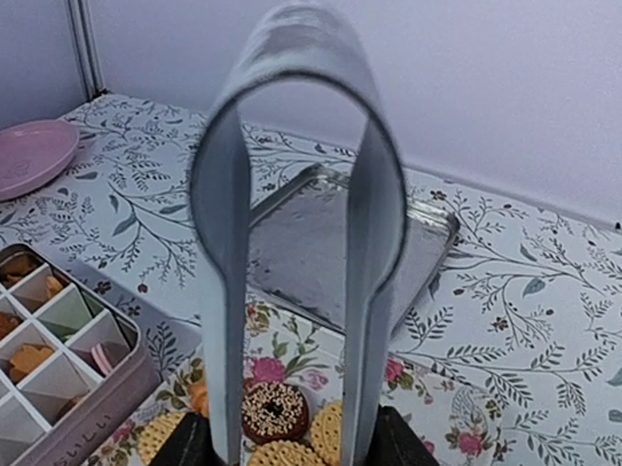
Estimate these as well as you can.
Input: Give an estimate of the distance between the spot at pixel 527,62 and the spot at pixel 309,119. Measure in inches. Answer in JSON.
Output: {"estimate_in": 11.5}
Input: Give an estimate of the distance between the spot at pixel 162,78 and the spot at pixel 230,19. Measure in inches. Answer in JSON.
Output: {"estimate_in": 7.3}
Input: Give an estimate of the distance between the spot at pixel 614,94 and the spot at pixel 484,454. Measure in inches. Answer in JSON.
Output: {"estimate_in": 14.7}
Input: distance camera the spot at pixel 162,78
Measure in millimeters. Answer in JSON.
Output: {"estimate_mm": 686}
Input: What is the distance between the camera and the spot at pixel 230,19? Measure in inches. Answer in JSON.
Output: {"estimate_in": 22.1}
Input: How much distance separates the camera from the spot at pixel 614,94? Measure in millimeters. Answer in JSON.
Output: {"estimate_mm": 388}
